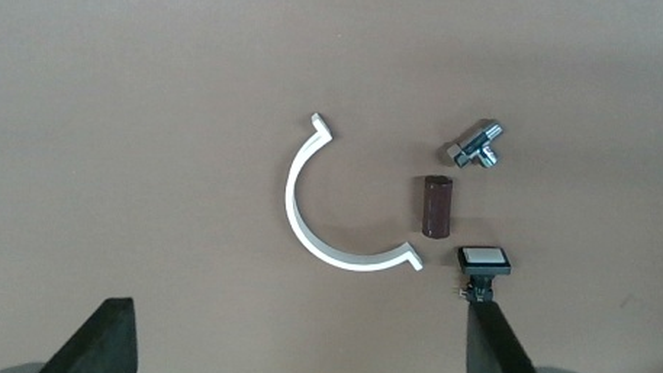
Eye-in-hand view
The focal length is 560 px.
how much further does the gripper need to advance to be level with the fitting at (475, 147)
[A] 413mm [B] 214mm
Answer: A
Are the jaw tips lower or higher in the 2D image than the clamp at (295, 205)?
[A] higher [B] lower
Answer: B
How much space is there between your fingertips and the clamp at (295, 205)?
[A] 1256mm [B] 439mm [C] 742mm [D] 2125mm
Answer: B
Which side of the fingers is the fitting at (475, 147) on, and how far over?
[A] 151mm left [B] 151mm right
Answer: B
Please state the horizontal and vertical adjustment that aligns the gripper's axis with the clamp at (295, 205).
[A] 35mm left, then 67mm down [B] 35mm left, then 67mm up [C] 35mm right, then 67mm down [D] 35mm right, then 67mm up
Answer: A
